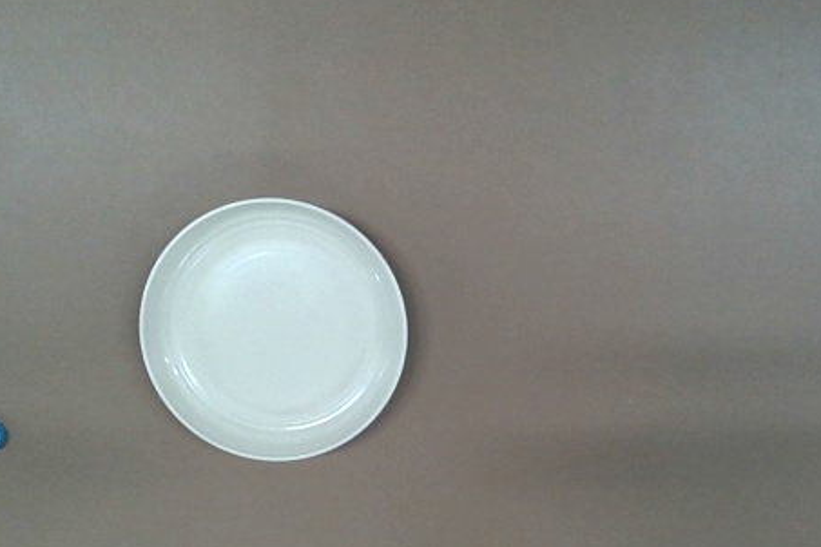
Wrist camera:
Query: In the real world, how wide is the beige plate?
1) 0.429 meters
2) 0.201 meters
Result: 2
Query: What depth does the camera see the beige plate at?
1) 0.255 meters
2) 0.120 meters
3) 0.542 meters
Result: 3
